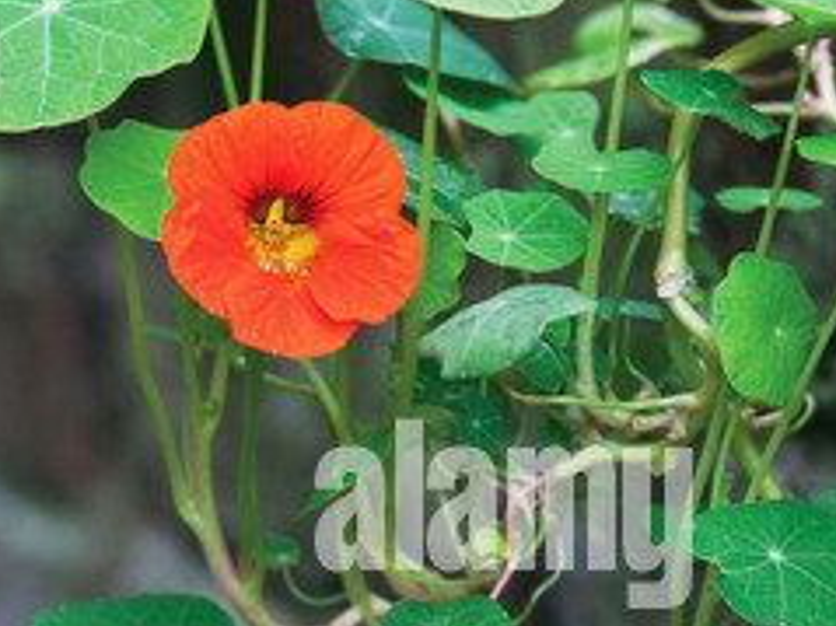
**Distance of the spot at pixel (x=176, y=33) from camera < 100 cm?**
yes

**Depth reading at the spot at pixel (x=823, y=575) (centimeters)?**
55.1

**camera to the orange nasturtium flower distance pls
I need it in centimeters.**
54.0

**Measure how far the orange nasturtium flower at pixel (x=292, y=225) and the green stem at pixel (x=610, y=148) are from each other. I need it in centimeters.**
7.1

